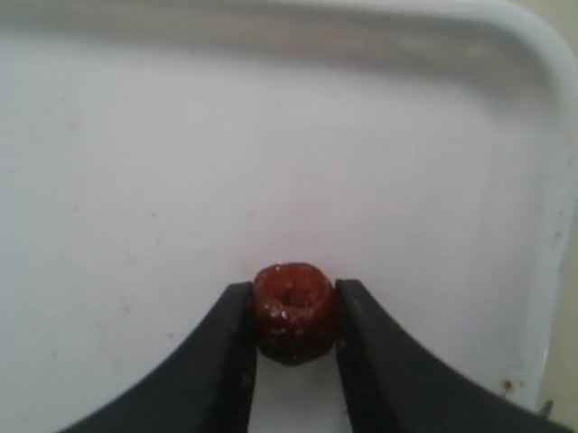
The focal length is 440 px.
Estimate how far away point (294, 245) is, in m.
0.124
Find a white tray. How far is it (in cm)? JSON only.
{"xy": [190, 146], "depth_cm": 12.3}
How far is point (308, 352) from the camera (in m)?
0.105
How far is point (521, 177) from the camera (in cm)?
11.4
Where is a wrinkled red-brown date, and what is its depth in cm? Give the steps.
Position in the image: (293, 295)
Edge pixels: (290, 262), (302, 362)
Apparent size = √((302 - 290)² + (362 - 262)²) = 101 px
True size ≈ 2.4 cm
Depth = focal length × true size / apparent size = 440 × 2.4 / 101 = 10.5 cm
